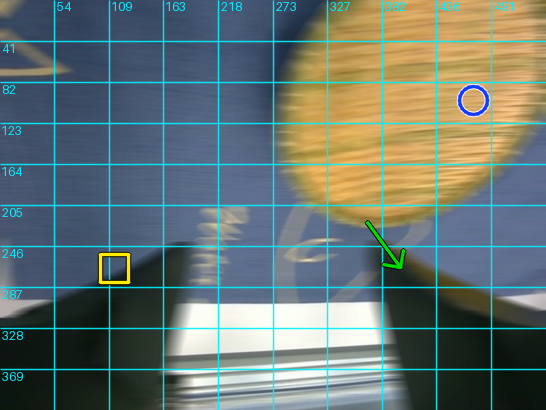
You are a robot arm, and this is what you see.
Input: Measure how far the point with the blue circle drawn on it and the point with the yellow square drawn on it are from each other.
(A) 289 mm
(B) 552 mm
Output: (A)
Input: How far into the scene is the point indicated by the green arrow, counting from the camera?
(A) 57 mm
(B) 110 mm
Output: (B)
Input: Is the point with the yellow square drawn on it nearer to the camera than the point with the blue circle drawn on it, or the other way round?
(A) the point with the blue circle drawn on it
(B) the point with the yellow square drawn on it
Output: (A)
